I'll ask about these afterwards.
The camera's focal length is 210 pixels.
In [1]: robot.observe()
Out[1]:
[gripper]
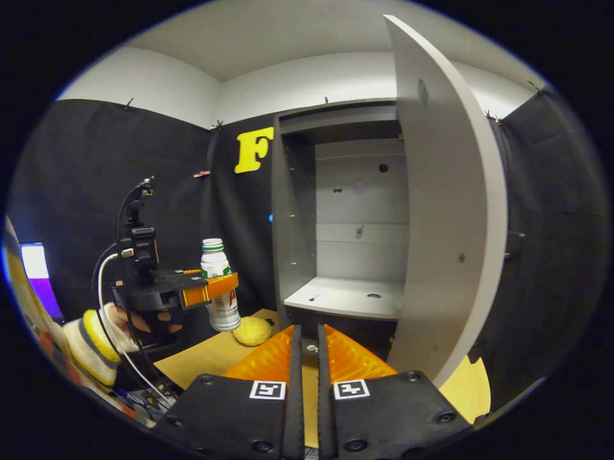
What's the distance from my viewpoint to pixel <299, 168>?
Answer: The camera depth at pixel <299, 168> is 0.728 m.
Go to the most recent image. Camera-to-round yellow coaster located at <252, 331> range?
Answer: The distance from the camera to the round yellow coaster located at <252, 331> is 0.694 m.
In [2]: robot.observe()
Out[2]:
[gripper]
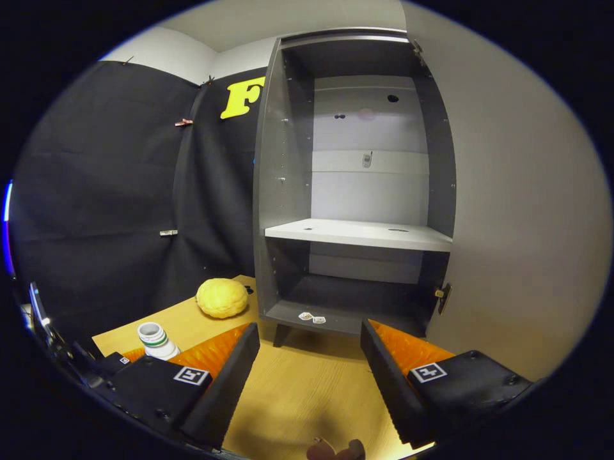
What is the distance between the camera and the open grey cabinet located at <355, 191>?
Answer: Measured from the camera, the open grey cabinet located at <355, 191> is 0.597 m away.
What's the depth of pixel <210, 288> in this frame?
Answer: Pixel <210, 288> appears at a camera distance of 0.517 m.
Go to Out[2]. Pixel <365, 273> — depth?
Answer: Pixel <365, 273> lies at roughly 0.639 m from the camera.
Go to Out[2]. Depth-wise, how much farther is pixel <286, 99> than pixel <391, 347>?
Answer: Along the optical axis, pixel <286, 99> lies beyond pixel <391, 347> by 0.315 m.
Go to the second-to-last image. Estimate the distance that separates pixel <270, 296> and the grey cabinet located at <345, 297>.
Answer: A straight line from pixel <270, 296> to the grey cabinet located at <345, 297> would be 0.561 m long.
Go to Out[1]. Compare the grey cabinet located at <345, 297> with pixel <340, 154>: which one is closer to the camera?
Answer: Checking the grey cabinet located at <345, 297> against pixel <340, 154>, the one with less depth is the grey cabinet located at <345, 297>.
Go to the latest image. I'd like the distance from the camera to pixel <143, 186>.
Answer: From the lens, pixel <143, 186> is about 0.751 m away.
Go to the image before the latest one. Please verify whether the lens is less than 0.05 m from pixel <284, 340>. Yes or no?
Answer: no
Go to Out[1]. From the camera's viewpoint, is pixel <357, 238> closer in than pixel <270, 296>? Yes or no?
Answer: yes
